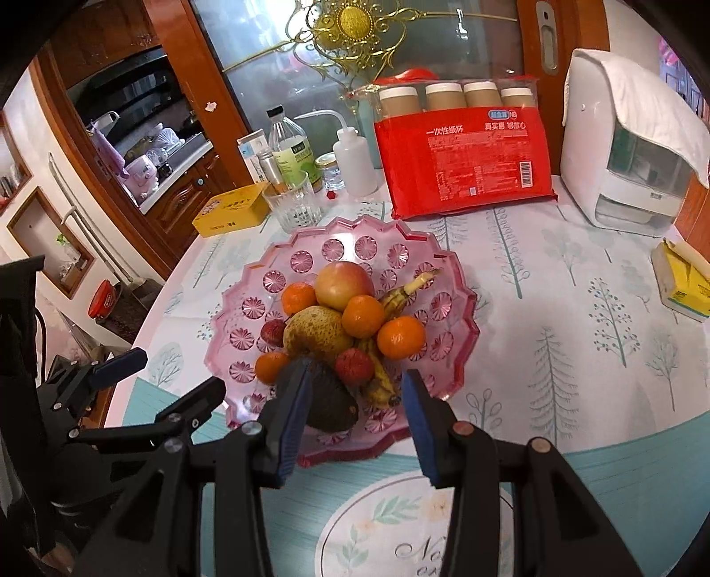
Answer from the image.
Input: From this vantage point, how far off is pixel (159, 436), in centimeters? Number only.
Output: 8.8
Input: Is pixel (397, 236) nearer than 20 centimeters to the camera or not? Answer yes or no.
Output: no
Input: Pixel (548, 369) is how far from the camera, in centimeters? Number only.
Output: 22.8
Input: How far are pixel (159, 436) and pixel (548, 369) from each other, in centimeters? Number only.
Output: 32.3
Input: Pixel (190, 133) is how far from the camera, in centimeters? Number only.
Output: 131.6
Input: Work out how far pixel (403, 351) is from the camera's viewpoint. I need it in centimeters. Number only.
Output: 23.5
